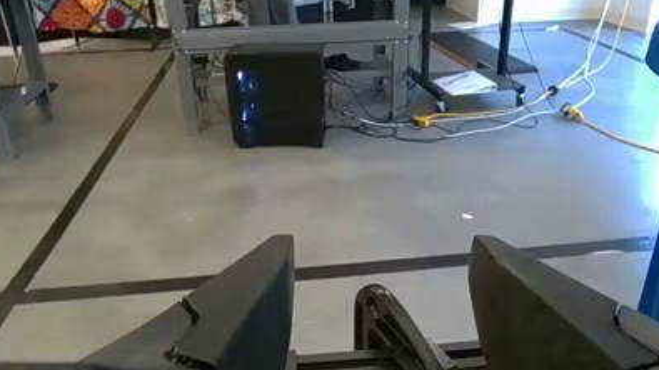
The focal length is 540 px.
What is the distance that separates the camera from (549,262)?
1824 mm

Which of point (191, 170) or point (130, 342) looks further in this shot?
point (191, 170)

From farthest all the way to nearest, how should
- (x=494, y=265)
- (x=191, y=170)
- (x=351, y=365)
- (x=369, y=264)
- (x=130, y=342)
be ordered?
(x=191, y=170)
(x=369, y=264)
(x=351, y=365)
(x=494, y=265)
(x=130, y=342)

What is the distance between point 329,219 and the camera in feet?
6.943

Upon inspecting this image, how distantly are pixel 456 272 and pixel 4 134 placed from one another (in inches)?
86.85

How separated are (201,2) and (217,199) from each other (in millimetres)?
1254

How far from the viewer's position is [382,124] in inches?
115.64

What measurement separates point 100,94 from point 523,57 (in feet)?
10.196

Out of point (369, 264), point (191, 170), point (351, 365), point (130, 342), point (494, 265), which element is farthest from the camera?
point (191, 170)

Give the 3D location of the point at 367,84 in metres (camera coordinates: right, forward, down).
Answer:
(0.222, 3.106, -0.585)

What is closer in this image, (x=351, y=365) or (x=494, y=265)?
(x=494, y=265)

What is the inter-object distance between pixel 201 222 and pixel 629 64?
3523mm

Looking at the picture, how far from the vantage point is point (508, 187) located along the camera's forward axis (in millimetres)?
2314

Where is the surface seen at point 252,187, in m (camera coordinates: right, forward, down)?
(-0.334, 2.364, 0.009)

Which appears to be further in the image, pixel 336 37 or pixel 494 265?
pixel 336 37

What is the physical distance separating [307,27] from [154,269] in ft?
4.819

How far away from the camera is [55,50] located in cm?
465.2

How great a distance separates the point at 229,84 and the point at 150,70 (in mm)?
1723

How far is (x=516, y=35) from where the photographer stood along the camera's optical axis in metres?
4.821

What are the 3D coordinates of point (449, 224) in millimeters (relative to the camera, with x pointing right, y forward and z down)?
(458, 2059, 148)

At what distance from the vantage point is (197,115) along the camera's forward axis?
2861 mm

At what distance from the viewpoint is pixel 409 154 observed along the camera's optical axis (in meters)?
2.645

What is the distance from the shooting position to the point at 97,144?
2808 millimetres
